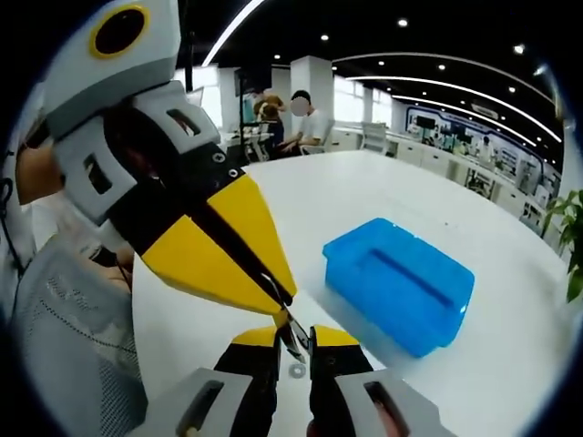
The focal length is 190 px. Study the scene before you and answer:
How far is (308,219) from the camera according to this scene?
1.208ft

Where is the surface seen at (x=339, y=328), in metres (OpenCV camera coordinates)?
(0.047, 0.102, 0.181)

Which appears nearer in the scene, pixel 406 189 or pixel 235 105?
pixel 406 189

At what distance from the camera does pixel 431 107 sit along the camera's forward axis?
3.83 meters

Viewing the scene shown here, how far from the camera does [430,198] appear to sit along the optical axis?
0.48 m

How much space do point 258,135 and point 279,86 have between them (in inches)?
105.94

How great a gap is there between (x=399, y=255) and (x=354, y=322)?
0.407 ft

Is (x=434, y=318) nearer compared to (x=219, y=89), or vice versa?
(x=434, y=318)

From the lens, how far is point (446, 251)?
27.4 cm

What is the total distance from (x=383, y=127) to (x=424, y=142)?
8.289 feet

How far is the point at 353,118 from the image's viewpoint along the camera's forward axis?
4.54m

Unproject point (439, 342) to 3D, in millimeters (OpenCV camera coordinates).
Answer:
(124, 95, 108)

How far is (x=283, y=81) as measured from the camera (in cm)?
350.4

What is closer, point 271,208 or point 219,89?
point 271,208

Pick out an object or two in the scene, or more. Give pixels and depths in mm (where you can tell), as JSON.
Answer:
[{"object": "slim metal tweezers", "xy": [291, 322]}, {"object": "translucent blue rectangular plastic container", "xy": [386, 313], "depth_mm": 160}]

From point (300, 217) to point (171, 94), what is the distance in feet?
1.06

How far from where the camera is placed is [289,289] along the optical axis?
67 millimetres

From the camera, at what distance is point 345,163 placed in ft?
2.45
